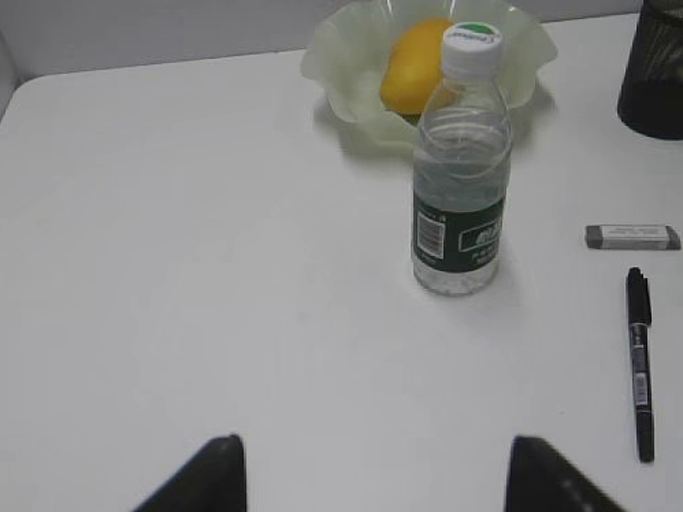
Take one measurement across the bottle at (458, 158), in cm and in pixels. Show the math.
Real size ≈ 5.3 cm
Edge pixels: (413, 154), (507, 163)
Apparent size = √((507 - 413)² + (163 - 154)²) = 94 px
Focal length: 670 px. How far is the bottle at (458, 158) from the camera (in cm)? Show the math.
Distance = focal length · real size / apparent size = 670 · 5.3 / 94 = 37.8 cm
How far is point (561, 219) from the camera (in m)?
0.497
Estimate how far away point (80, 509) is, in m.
0.371
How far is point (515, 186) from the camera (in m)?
0.524
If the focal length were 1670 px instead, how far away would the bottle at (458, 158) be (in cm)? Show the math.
Distance = focal length · real size / apparent size = 1670 · 5.3 / 94 = 94.2 cm
